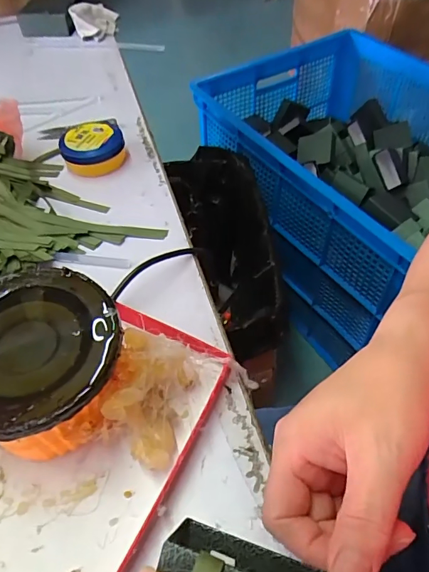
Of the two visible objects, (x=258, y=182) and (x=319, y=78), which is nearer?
(x=258, y=182)

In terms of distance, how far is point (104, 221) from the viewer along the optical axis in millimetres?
448

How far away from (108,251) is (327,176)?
817mm

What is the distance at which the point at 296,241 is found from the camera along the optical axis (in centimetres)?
100.0

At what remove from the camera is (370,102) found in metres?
1.33

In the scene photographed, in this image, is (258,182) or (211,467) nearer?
(211,467)

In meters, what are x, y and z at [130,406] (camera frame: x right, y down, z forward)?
(-0.051, 0.074, 0.264)

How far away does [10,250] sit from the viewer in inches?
16.10

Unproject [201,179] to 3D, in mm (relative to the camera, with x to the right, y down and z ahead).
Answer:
(-32, -253, 1028)

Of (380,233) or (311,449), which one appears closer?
(311,449)

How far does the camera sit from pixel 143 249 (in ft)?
1.39

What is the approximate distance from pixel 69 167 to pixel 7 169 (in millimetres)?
71

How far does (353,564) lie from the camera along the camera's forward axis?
177 mm

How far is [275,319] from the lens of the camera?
0.74 metres

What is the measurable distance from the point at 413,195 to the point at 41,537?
3.281ft

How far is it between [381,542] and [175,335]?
196mm

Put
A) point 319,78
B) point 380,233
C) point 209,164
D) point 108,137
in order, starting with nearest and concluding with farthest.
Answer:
point 108,137
point 380,233
point 209,164
point 319,78

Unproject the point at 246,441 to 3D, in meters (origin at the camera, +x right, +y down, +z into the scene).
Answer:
(0.023, 0.108, 0.302)

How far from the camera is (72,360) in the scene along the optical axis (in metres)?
0.26

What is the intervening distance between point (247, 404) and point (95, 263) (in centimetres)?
19.9

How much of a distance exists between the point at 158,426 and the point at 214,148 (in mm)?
832

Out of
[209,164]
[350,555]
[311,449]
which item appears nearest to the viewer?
[350,555]

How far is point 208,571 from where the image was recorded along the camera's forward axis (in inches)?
6.38
